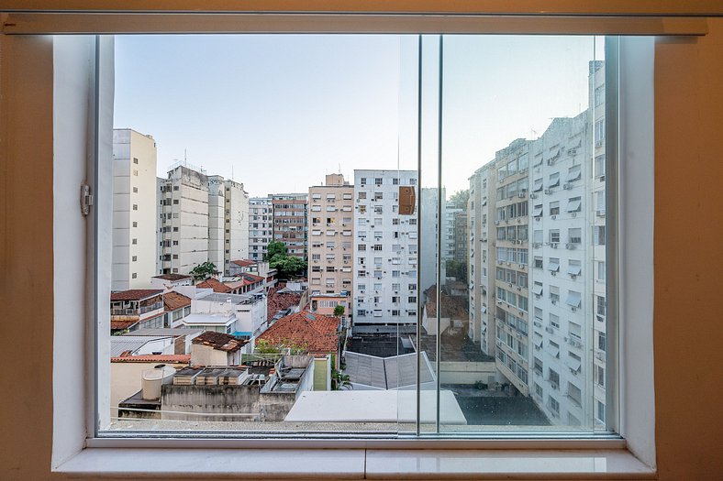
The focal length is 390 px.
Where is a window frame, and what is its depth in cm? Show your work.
Pixel: (557, 445)
Edge pixels: (57, 436), (649, 280)
Span in pixels = sqrt((649 - 57)^2 + (436 - 280)^2) = 612 px
True span: about 155.6 cm
Depth = focal length * true span / span in pixels = 390 * 155.6 / 612 = 99.2 cm
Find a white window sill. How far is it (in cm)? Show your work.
Pixel: (349, 462)
Edge pixels: (60, 466), (651, 471)
Span in pixels = sqrt((651 - 60)^2 + (471 - 466)^2) = 591 px
True span: about 145.5 cm
Depth = focal length * true span / span in pixels = 390 * 145.5 / 591 = 96.0 cm
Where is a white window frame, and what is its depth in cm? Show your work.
Pixel: (350, 450)
Edge pixels: (56, 340), (648, 340)
Span in pixels = 648 - 56 = 592 px
True span: about 148.1 cm
Depth = focal length * true span / span in pixels = 390 * 148.1 / 592 = 97.6 cm
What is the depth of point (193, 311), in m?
1.105
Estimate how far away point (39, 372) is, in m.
0.924
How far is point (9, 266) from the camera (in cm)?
91.3
